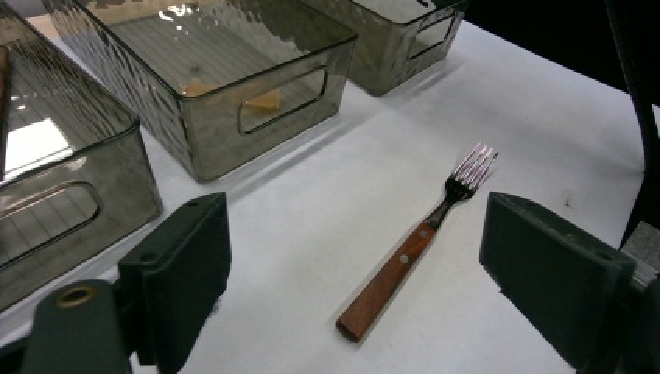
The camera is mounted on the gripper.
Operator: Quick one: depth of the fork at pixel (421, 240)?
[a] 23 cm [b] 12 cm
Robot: [a] 23 cm
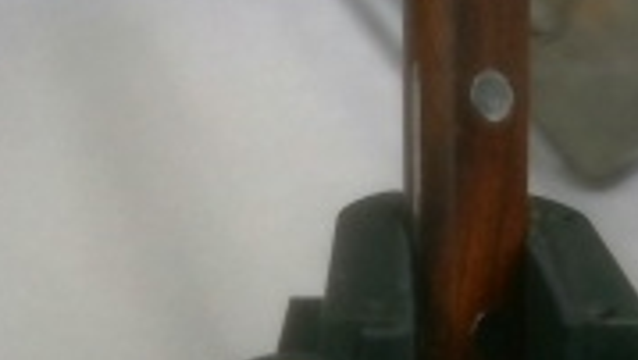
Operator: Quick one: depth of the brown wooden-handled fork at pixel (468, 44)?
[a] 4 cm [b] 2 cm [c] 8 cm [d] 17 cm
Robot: [c] 8 cm
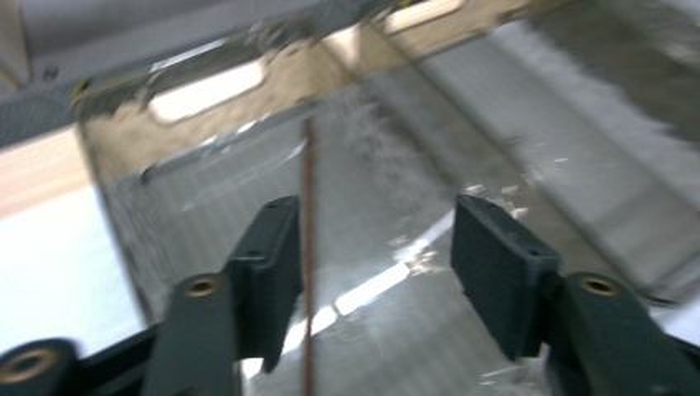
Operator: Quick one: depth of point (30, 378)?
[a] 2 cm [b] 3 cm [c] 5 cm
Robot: [c] 5 cm
